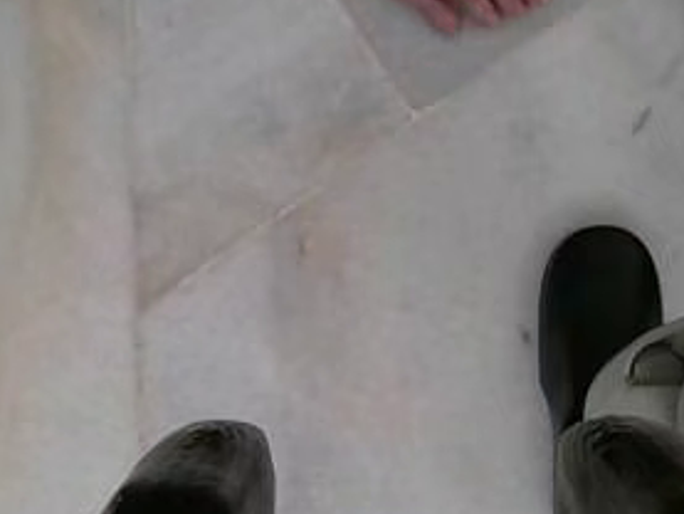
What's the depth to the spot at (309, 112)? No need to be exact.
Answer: 66 cm.
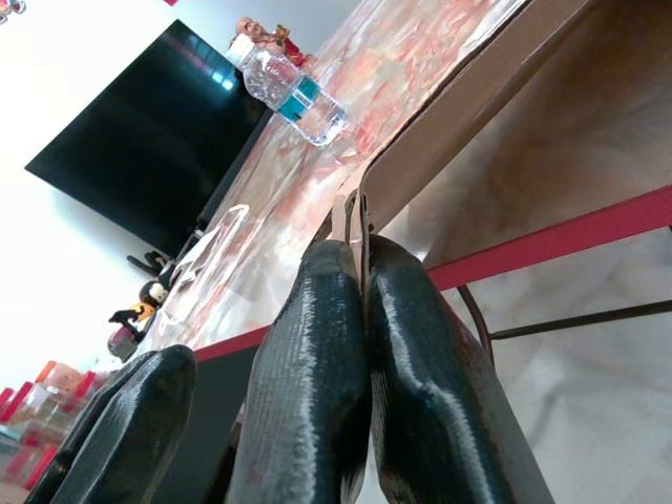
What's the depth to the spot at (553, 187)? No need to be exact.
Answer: 17 cm.
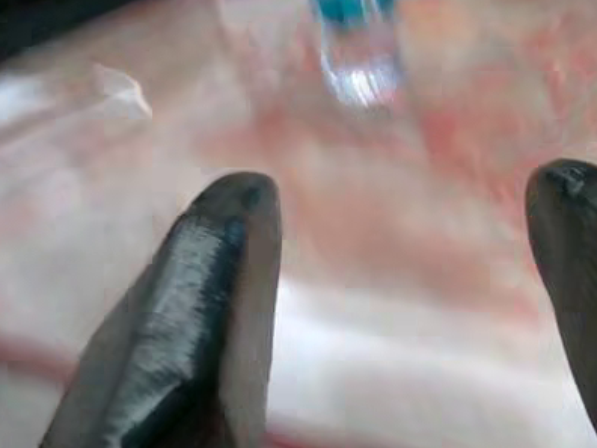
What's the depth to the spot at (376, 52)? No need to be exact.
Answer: 33 cm.
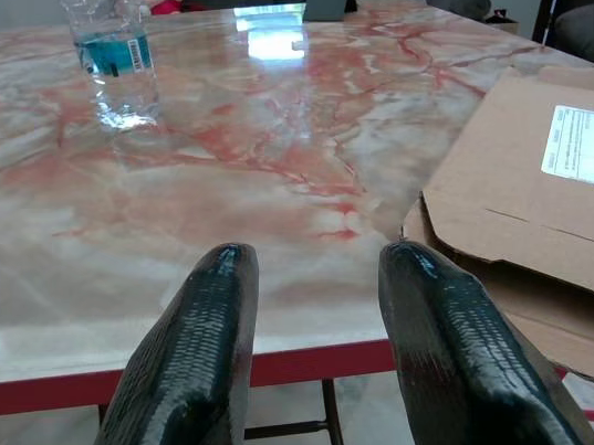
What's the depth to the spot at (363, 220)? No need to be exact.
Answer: 23 cm.
